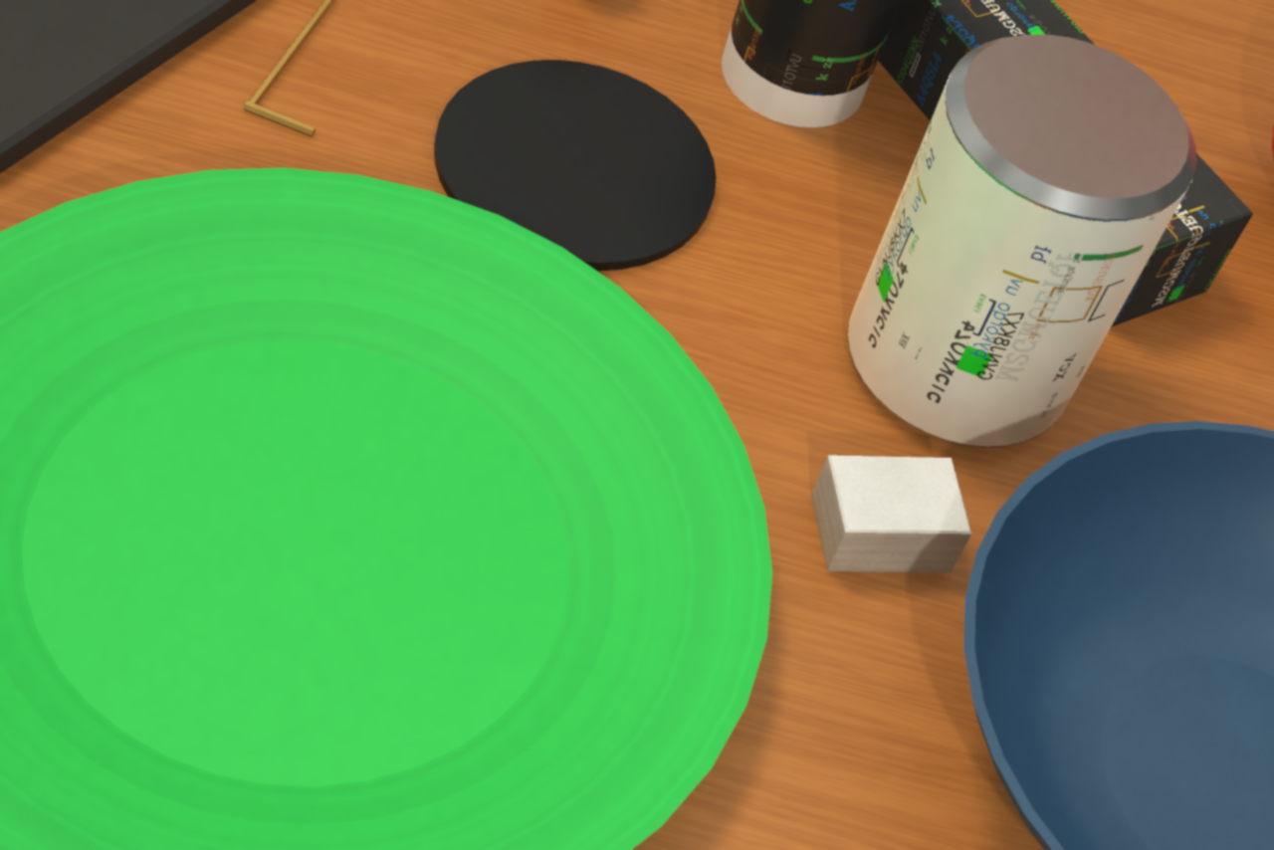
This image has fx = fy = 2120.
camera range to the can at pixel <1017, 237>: 58.7cm
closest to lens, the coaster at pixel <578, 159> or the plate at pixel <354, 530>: the plate
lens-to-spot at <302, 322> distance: 63.0cm
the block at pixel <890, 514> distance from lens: 60.9cm
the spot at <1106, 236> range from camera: 58.3cm
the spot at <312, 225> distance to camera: 64.1cm
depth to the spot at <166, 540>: 57.5cm
